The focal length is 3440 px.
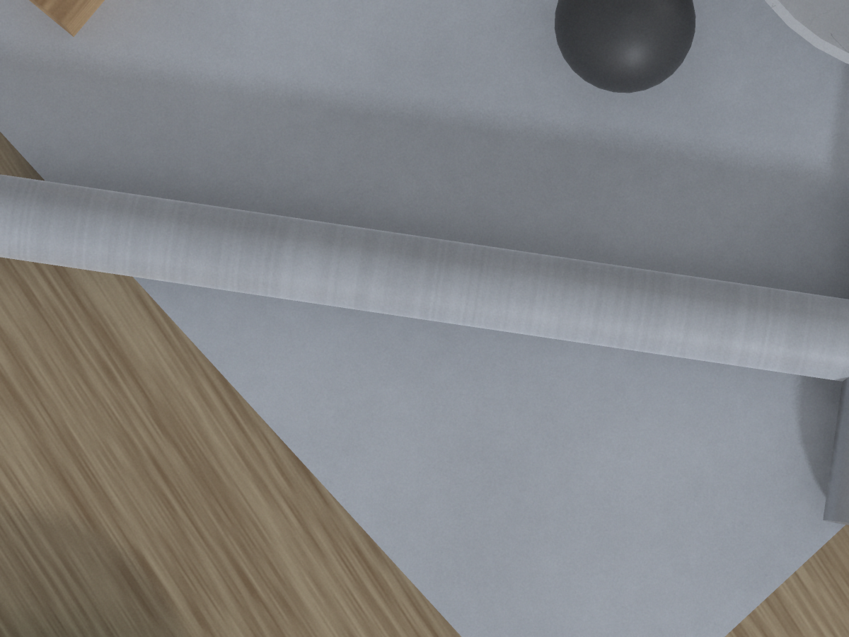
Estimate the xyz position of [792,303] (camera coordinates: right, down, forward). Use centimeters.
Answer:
(11.1, -0.4, 103.5)

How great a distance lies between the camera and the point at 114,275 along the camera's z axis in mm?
1062

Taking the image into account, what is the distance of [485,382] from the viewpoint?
41.61 inches

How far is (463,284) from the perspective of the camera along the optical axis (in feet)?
3.39

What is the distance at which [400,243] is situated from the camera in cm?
103.8

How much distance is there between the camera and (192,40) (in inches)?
41.92

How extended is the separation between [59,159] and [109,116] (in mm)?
20

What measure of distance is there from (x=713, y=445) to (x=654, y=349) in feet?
0.12

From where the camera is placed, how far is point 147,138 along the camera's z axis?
106.2 centimetres

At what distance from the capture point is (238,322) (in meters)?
1.06

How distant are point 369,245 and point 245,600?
11.7 centimetres

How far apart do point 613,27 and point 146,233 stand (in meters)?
0.15

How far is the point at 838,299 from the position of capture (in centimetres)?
104.2

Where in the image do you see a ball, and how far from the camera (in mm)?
(625,40), 1023 mm

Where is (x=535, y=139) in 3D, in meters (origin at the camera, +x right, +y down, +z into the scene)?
(0.034, -0.055, 1.062)
